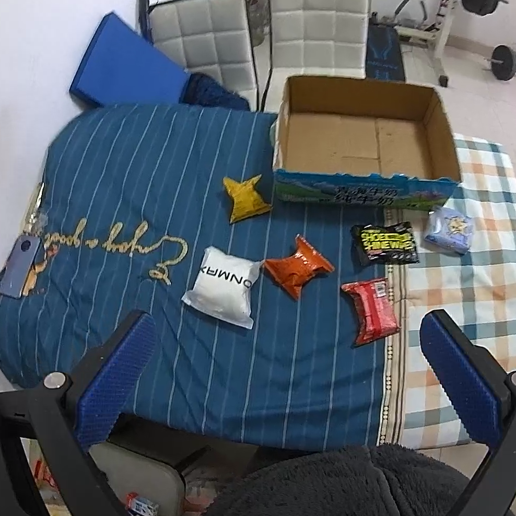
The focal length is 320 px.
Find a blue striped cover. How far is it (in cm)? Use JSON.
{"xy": [118, 186], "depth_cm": 57.1}
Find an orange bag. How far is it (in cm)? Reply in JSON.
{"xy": [297, 266], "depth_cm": 47.1}
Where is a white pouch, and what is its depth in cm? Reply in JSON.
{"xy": [221, 286], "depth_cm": 44.6}
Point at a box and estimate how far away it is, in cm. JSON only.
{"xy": [364, 189], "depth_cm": 49.9}
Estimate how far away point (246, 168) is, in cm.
60.0
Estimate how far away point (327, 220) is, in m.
0.544
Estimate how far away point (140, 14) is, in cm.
83.3
